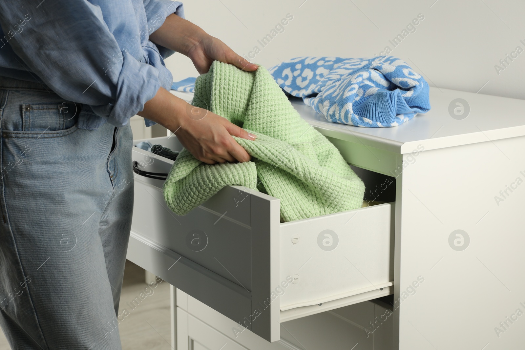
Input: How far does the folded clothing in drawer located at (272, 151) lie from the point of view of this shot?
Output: 4.4 ft
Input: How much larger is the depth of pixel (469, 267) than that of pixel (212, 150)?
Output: 0.7 ft
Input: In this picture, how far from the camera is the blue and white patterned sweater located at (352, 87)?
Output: 5.1 ft
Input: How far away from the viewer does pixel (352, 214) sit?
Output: 4.5 ft
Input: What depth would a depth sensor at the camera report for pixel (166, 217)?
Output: 5.0 ft
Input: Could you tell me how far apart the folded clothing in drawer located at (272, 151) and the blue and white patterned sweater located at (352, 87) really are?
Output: 1.0 ft
